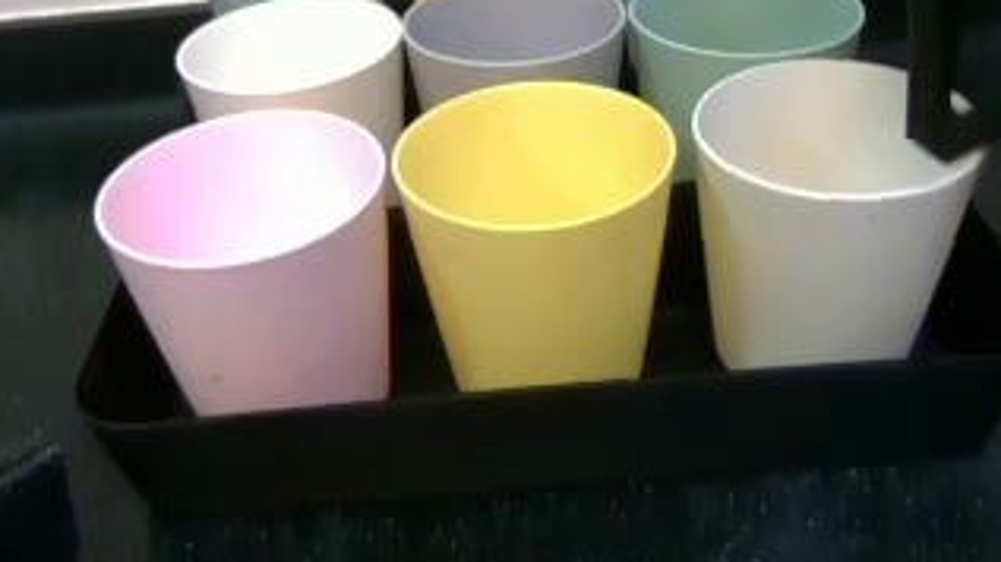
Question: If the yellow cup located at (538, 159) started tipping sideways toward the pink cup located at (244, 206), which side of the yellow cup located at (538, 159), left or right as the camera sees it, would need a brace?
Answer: Left.

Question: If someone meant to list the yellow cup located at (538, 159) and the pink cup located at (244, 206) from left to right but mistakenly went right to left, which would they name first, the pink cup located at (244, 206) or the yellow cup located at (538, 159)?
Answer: The yellow cup.

